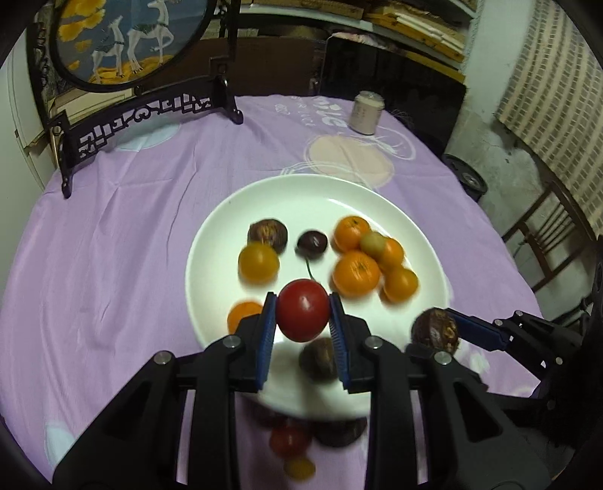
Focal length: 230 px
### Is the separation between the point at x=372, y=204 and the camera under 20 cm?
No.

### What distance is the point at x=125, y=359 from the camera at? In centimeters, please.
14.0 cm.

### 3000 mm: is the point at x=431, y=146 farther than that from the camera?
No.

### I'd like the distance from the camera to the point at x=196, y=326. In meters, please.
0.150 m.

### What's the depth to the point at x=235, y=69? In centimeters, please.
82.3 cm.

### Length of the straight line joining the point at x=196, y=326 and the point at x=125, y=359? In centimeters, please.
9.1 cm.

